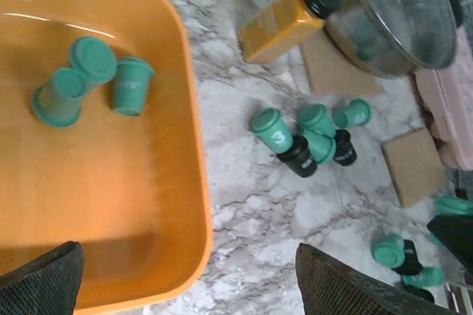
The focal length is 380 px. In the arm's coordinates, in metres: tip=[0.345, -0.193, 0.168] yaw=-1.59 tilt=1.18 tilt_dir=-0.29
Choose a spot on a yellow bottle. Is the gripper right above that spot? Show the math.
Yellow bottle: pixel (295, 15)
Where the gripper would land: (66, 269)
Gap right in the picture ≈ 0.178 m
Gap up in the picture ≈ 0.240 m
Picture right, in the arm's axes = (cos(yaw), sin(yaw)) = (cos(-1.59), sin(-1.59)) = (-0.019, -1.000)
Picture up, in the arm's axes = (-sin(yaw), cos(yaw)) = (1.000, -0.019)
Move = gap right · picture right + gap up · picture up = 0.178 · (-0.019, -1.000) + 0.240 · (1.000, -0.019) = (0.237, -0.183) m
Goal = tip + move = (0.345, -0.193) + (0.237, -0.183) = (0.582, -0.376) m
Distance to move = √(0.237² + (-0.183)²) = 0.299 m
Lined up (within 0.02 m)? 0.299 ≥ 0.02, so no
